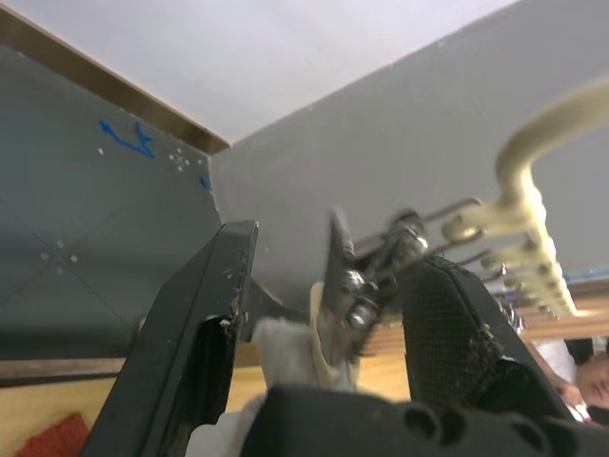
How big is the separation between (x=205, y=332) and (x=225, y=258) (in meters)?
0.02

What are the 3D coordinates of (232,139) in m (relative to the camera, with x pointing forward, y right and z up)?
(1.176, -0.226, 0.286)

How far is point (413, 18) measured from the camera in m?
0.85

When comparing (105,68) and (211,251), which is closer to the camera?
(211,251)

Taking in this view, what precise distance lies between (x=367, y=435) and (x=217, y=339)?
0.03 meters

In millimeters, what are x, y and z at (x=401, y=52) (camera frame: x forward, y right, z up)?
(938, 245, 450)

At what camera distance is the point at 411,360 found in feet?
0.29

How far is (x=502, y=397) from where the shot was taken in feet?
0.20

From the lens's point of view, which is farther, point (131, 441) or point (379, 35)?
point (379, 35)

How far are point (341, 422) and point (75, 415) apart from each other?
0.940 ft

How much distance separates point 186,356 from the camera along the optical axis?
57 millimetres

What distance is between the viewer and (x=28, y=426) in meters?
0.24

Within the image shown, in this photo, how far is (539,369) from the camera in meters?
0.06

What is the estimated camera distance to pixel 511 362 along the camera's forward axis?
0.199 ft

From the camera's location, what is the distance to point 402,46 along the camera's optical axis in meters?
0.92
